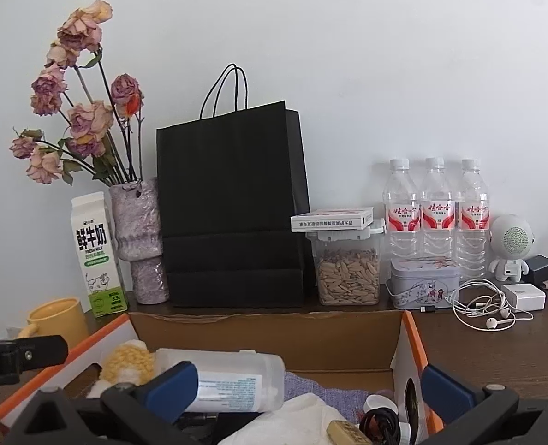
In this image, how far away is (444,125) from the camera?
0.545 metres

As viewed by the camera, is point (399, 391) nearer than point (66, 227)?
Yes

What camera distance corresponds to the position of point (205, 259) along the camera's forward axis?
0.584 m

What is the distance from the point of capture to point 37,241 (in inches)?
34.10

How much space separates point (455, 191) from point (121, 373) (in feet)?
1.821

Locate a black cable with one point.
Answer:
(379, 422)

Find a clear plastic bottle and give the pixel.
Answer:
(236, 380)

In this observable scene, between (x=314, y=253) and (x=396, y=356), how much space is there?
255 millimetres

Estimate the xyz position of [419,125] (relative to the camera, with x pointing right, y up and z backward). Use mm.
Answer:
(252, 183, -558)

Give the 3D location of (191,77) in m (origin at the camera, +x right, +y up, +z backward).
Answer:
(-0.176, 0.308, -0.661)

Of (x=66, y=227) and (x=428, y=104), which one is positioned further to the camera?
(x=66, y=227)

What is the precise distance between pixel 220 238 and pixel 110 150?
266mm

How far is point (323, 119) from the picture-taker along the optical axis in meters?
0.605

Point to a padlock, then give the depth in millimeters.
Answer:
(349, 438), 192 millimeters

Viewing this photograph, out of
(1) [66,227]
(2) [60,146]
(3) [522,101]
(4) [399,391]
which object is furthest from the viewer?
(1) [66,227]

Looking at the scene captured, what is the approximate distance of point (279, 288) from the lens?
0.546 meters

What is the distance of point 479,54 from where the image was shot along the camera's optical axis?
503 mm

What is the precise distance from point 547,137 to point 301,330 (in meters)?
0.584

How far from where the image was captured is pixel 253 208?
545 mm

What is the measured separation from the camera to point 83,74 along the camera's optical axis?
730 millimetres
